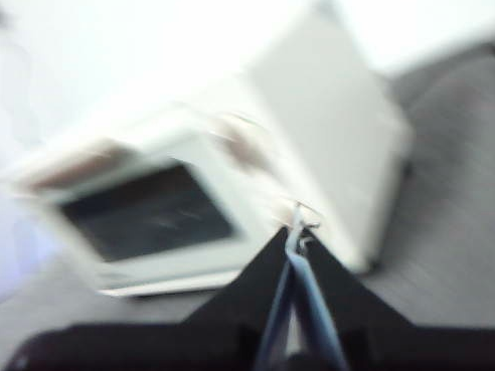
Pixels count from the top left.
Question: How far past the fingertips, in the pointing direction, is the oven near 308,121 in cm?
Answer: 20.7 cm

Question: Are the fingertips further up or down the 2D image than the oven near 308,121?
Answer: down

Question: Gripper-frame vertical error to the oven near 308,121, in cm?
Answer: down 3.0 cm

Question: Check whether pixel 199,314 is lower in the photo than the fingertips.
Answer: yes

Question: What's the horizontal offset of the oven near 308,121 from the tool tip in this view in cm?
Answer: right 1.0 cm

